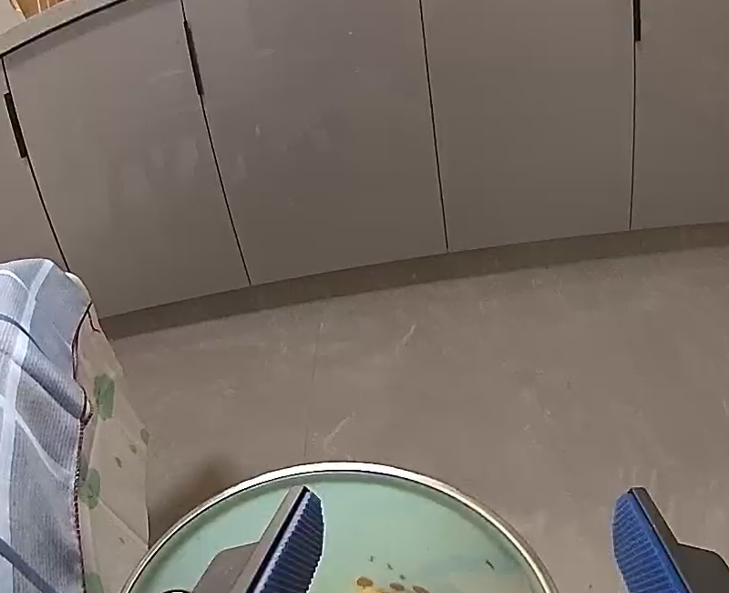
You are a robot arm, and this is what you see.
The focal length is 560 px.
The point at (x=512, y=298) and the point at (x=352, y=459): which is further from the camera?
The point at (x=512, y=298).
The point at (x=666, y=1) and the point at (x=709, y=195): which is further from the camera?
The point at (x=709, y=195).
Camera-to-point at (x=265, y=184) range? [meters]
1.09 meters.
Quick check: how far is the point at (x=430, y=147) from the point at (x=512, y=298)? [meters]
0.35 meters.
distance camera the point at (x=430, y=147)
[meters]
1.05 meters.
Where along the depth axis is the point at (x=333, y=248), counting from the camera? [meters]
1.16 meters.
